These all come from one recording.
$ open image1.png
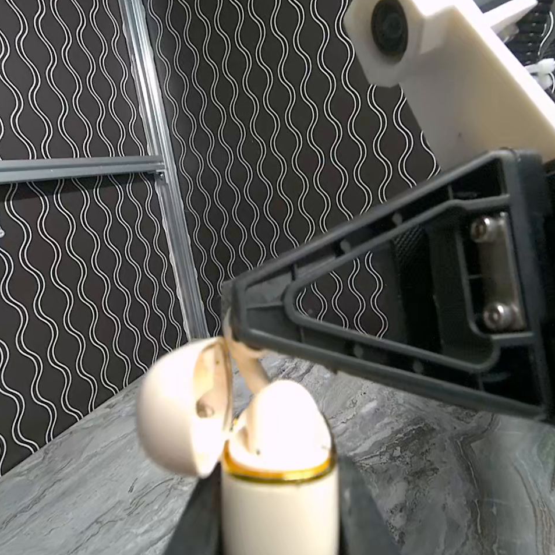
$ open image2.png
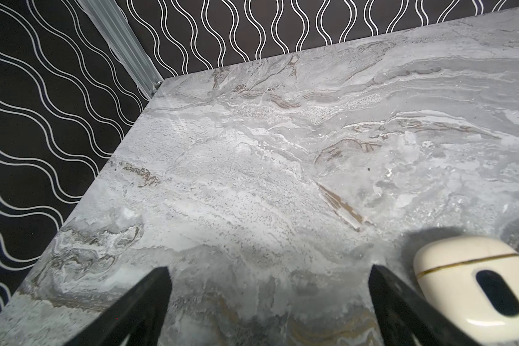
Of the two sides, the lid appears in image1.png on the left.
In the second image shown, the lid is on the right.
